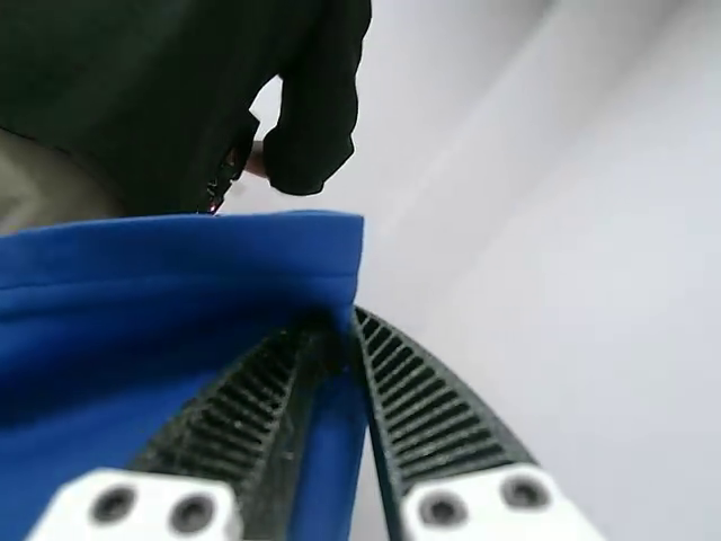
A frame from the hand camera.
How far away from the viewer does pixel <550, 47> sit?
Answer:
The depth is 156.9 cm.
How far away from the viewer does pixel <487, 54> sit?
Answer:
The depth is 159.9 cm.
How far away from the viewer does pixel <719, 284> sit?
Answer:
The depth is 90.4 cm.
How far away from the viewer does pixel <616, 108> sit?
Answer:
The depth is 134.8 cm.
How far away from the viewer does pixel <178, 512> sit?
Answer:
The depth is 7.4 cm.
How far away from the viewer does pixel <81, 502> sit?
Answer:
The depth is 7.4 cm.
From where this photo was taken, how far away is pixel <604, 399>?
Answer:
Roughly 93.7 cm from the viewpoint.
